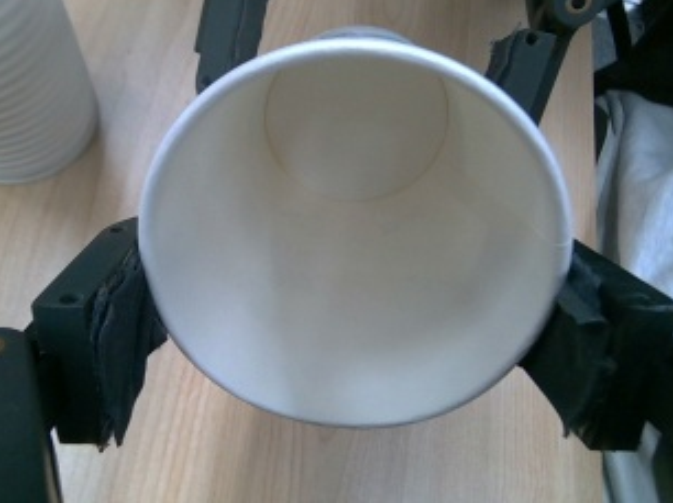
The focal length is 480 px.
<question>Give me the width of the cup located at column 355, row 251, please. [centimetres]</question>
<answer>around 6.9 cm</answer>
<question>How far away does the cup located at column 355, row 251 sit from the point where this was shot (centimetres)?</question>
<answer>around 12.9 cm</answer>
